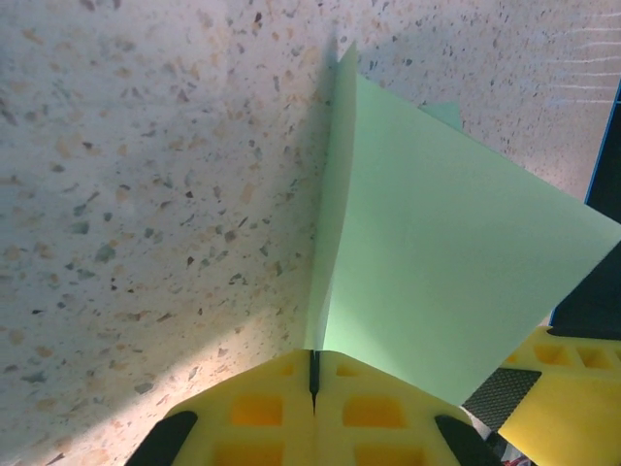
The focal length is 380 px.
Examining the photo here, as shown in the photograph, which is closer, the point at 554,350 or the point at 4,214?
the point at 4,214

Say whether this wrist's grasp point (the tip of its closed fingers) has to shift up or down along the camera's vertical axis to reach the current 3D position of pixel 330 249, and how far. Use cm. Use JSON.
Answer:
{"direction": "up", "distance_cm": 2.9}

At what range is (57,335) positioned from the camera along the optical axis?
71mm

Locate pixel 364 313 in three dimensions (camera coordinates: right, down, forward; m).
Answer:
(0.015, 0.023, 0.106)

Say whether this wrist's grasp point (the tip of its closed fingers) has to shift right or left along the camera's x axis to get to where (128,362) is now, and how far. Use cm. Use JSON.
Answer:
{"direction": "left", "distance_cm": 4.2}

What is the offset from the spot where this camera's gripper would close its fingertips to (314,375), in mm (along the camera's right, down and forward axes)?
(0, -5, -17)

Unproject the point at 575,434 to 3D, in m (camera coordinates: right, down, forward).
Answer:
(0.084, 0.064, 0.119)

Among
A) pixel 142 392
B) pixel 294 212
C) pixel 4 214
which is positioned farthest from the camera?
pixel 294 212

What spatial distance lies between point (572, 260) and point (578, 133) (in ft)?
1.12

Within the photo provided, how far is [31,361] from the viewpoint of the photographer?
6.9 centimetres

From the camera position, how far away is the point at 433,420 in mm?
60

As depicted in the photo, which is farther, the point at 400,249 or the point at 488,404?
the point at 488,404

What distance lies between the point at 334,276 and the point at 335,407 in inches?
1.79

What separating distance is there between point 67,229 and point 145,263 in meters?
0.02

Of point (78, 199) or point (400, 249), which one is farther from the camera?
point (400, 249)

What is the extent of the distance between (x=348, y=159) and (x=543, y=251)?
53 mm

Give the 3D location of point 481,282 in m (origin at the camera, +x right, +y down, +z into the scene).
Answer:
(0.043, 0.012, 0.094)

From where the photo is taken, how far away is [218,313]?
98 mm

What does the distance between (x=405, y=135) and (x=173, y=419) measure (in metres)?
0.08

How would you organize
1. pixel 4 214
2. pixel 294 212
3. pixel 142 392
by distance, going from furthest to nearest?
pixel 294 212, pixel 142 392, pixel 4 214

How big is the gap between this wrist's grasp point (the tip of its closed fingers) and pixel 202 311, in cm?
3.2

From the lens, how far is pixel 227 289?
0.323 ft

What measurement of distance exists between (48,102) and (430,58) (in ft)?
0.41

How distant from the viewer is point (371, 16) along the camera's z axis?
0.360ft

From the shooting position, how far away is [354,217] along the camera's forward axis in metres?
0.10

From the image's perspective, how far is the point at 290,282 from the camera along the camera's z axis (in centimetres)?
11.5

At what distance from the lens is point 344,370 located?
80 mm
